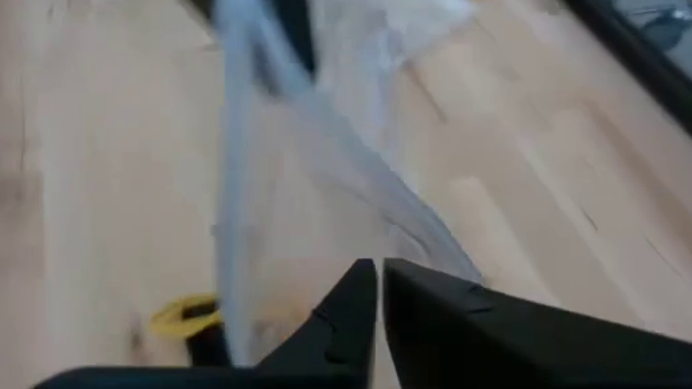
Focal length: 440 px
Query: Guess how far the spot at x=229, y=203 is from the lens. A rough figure will do.
Result: about 0.27 m
Query: i need the depth for the spot at x=14, y=253
A rough figure will do.
Result: about 0.23 m
Query: Is the spot at x=516, y=8 or the spot at x=357, y=269 the nearer one?
Result: the spot at x=357, y=269
Query: Between the spot at x=23, y=129 and the spot at x=428, y=11, which is nearer the lens?
Result: the spot at x=23, y=129
Query: Is the camera more than 0.1 m away from the spot at x=469, y=152?
Result: yes
Query: Using depth, how far is the spot at x=23, y=129 from the spot at x=357, y=269? A rough figure will do.
Result: about 0.29 m
